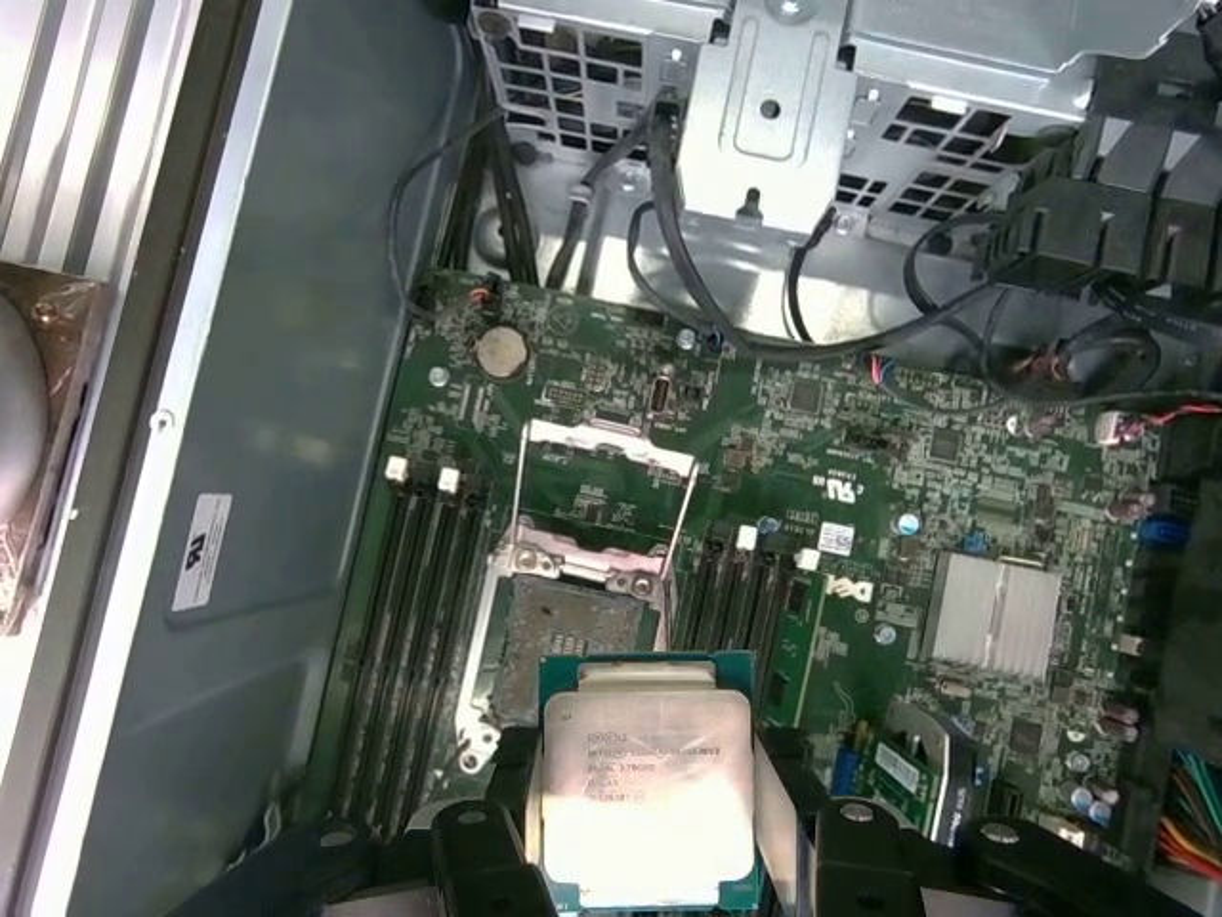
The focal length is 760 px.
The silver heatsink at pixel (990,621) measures 4.7 centimetres across.
